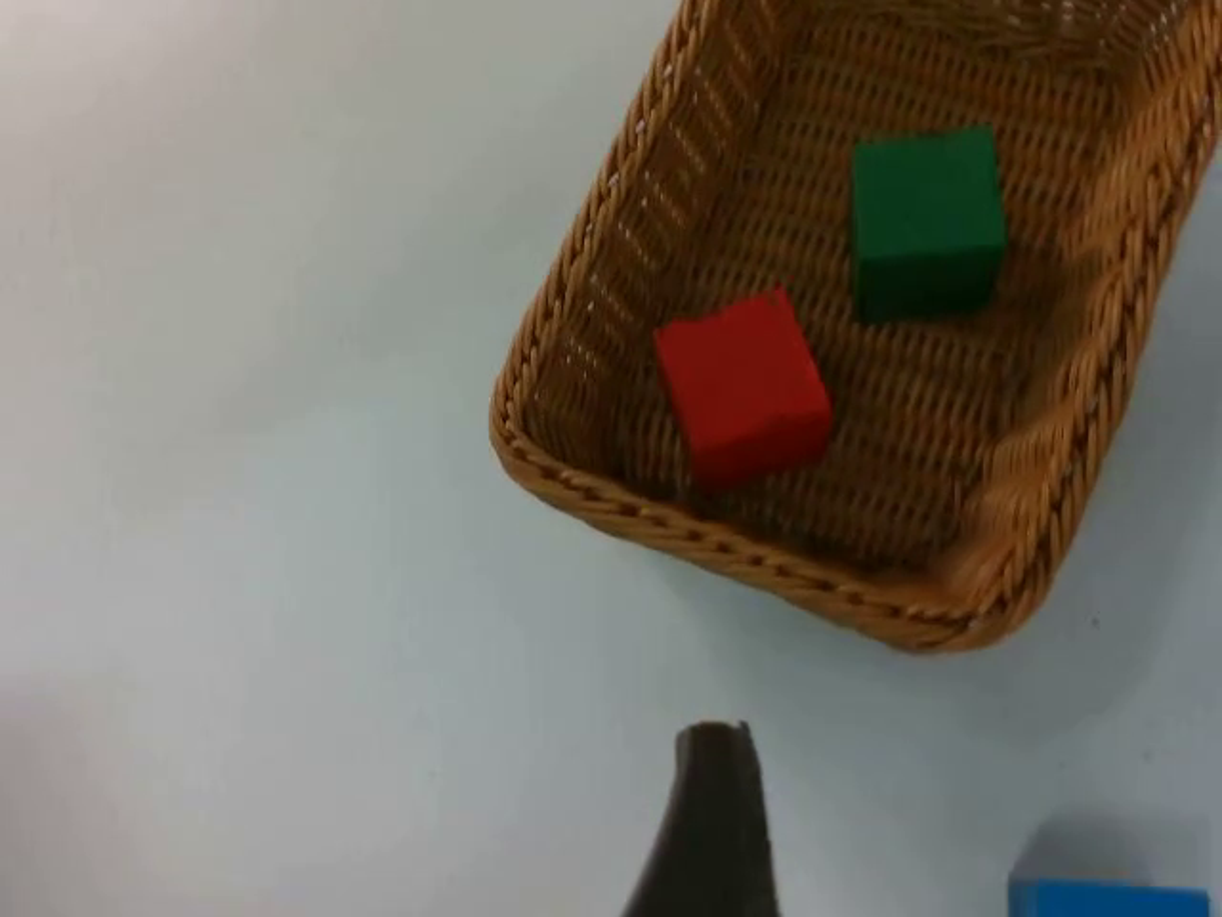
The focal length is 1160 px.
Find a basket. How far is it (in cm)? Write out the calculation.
Location: (571, 306)
Edge pixels: (612, 147), (1139, 356)
Size in pixels = √((1139 - 612)² + (356 - 147)²) = 567 px
Actual size ≈ 19.6 cm
Depth = focal length · actual size / size in pixels = 1160 · 19.6 / 567 = 40.1 cm
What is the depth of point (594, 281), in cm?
42.9
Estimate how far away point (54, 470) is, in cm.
49.7
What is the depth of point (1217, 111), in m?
0.399
